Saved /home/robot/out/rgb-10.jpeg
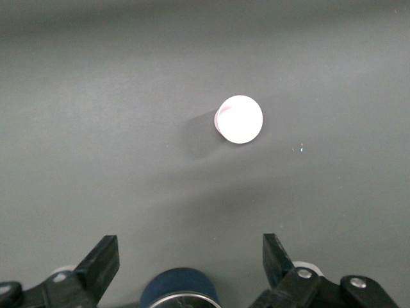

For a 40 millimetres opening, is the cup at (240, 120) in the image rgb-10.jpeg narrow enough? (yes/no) No.
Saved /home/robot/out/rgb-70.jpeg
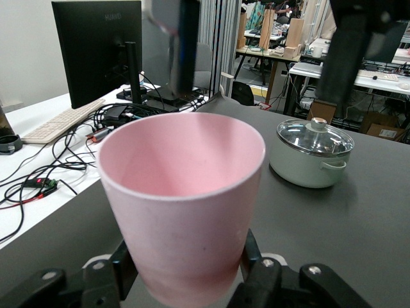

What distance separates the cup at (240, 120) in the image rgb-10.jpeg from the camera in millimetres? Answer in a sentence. The photo places the cup at (240, 120) in the image rgb-10.jpeg at a depth of 405 millimetres.
